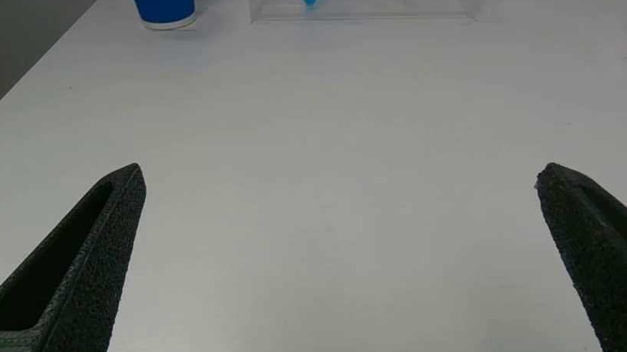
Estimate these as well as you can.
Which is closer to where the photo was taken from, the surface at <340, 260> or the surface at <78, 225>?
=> surface at <78, 225>
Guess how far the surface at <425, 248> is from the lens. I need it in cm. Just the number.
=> 28.2
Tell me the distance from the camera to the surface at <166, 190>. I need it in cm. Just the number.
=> 32.6
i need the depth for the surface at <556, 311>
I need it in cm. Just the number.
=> 24.7
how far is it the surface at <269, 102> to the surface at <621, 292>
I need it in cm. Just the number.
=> 34.6
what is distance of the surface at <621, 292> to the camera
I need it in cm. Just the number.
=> 9.0
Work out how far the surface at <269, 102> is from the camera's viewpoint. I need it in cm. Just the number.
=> 41.3
